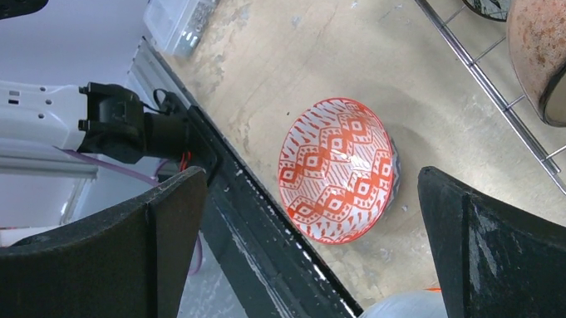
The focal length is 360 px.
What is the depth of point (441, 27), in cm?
29.2
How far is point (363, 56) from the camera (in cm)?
35.7
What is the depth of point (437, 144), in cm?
29.5
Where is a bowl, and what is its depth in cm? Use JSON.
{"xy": [339, 163], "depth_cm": 34.1}
